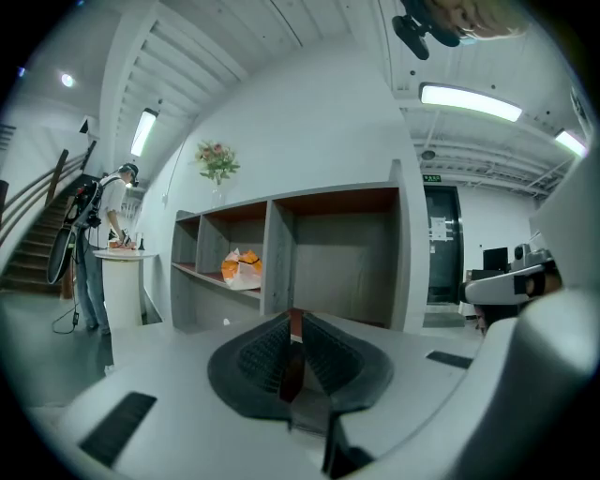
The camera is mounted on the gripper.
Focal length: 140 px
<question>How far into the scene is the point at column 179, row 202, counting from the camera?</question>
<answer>~0.947m.</answer>
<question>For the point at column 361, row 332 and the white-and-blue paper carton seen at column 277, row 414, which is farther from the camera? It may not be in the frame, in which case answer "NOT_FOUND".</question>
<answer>NOT_FOUND</answer>
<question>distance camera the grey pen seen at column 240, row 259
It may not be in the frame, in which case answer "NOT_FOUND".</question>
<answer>NOT_FOUND</answer>
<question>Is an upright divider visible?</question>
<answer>Yes.</answer>
